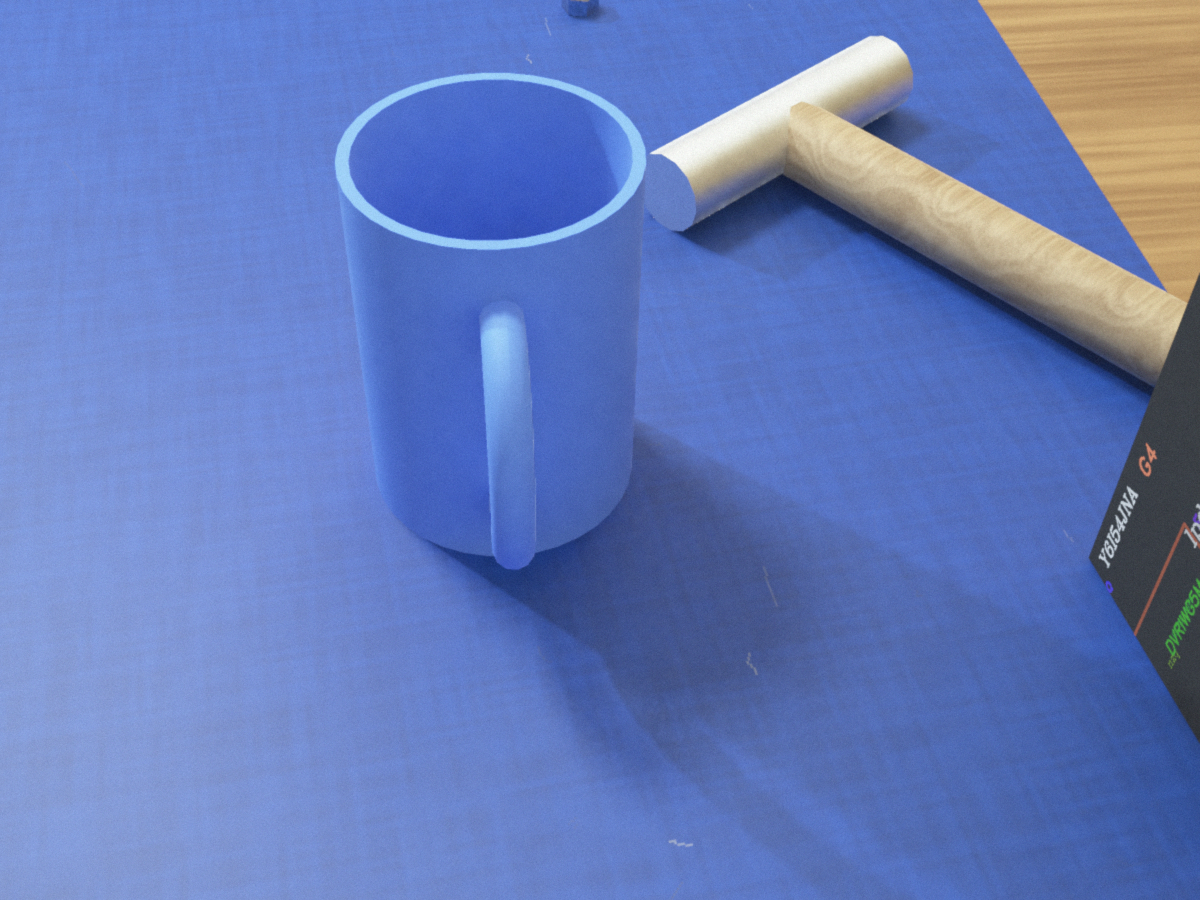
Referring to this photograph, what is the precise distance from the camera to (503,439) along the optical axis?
0.30m

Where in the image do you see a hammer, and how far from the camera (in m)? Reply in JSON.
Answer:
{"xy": [908, 203], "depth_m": 0.456}

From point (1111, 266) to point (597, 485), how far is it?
0.560 ft

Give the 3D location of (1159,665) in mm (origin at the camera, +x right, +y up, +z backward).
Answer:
(135, -52, -353)

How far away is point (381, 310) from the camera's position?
332mm

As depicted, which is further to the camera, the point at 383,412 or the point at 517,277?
the point at 383,412

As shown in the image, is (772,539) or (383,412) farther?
(772,539)

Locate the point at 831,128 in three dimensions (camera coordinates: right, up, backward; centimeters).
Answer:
(7.5, 10.4, -47.5)

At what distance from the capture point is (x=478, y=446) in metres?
0.35

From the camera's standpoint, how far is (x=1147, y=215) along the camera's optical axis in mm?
487

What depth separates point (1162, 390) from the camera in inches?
13.15

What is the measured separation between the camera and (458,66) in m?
0.55

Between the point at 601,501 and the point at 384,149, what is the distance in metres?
0.10

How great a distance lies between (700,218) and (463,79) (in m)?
0.13

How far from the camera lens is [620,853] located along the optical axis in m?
0.32

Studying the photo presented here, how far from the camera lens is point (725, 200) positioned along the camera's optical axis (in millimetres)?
472

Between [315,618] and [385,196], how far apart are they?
0.347 ft

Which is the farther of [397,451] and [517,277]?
[397,451]
